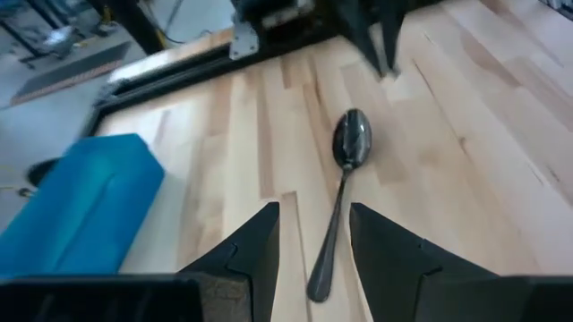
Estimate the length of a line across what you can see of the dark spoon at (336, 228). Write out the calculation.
Physical size ≈ 19.6 cm
Edge pixels: (324, 301), (358, 110)
Size in the image = sqrt((358 - 324)^2 + (301 - 110)^2) = 194 px
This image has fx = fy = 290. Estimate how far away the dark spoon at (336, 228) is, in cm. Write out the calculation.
Depth = focal length * physical size / size in the image = 290 * 19.6 / 194 = 29.3 cm
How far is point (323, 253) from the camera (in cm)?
26.7
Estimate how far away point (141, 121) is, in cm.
50.9
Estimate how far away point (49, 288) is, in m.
0.04
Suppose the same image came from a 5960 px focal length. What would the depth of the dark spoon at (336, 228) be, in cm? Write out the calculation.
Depth = focal length * physical size / size in the image = 5960 * 19.6 / 194 = 602.1 cm
